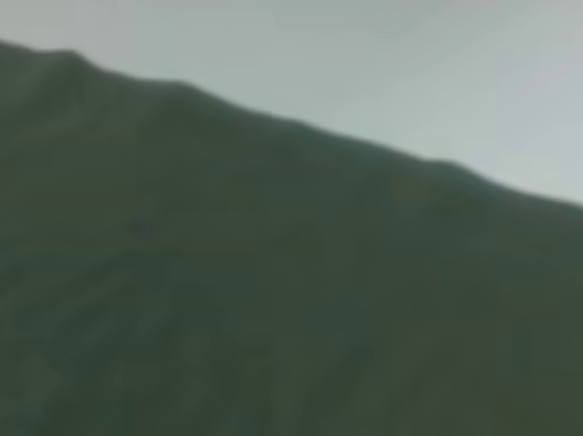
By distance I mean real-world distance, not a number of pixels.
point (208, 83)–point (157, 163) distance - 8.5 centimeters.
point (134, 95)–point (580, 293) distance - 26.5 centimeters.
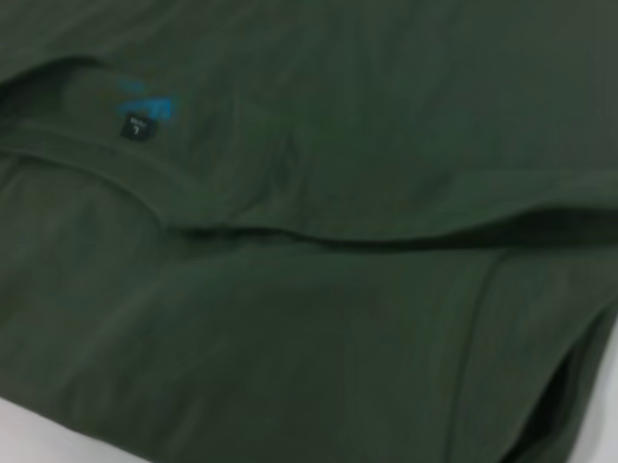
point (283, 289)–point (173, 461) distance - 8.2 centimeters.
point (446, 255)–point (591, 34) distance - 15.8 centimeters.
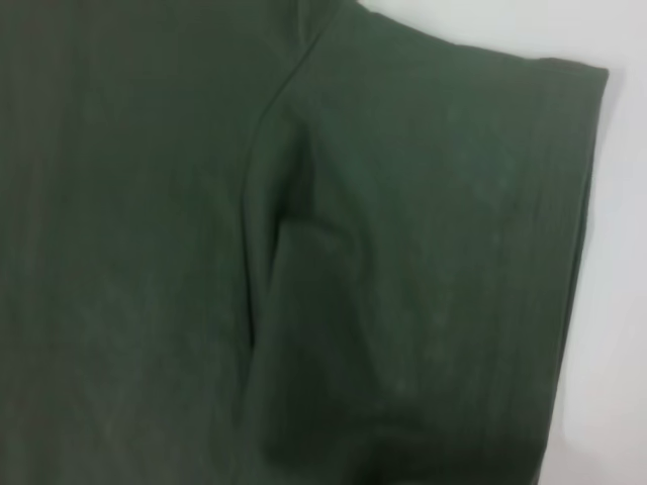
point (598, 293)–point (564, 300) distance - 1.1 centimeters.
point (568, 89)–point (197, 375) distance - 16.6 centimeters.
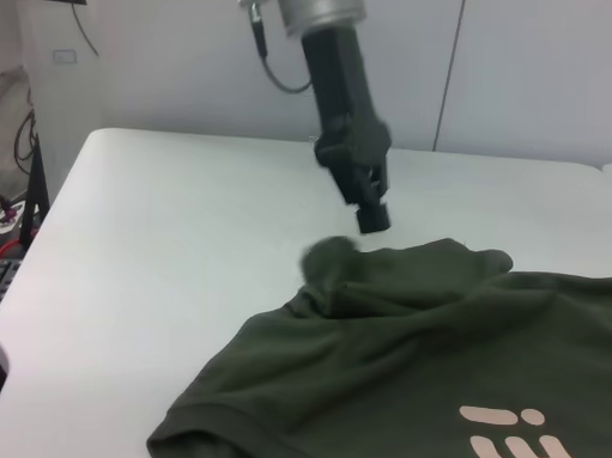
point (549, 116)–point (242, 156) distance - 36.6 centimeters.
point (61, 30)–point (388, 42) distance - 95.1 centimeters.
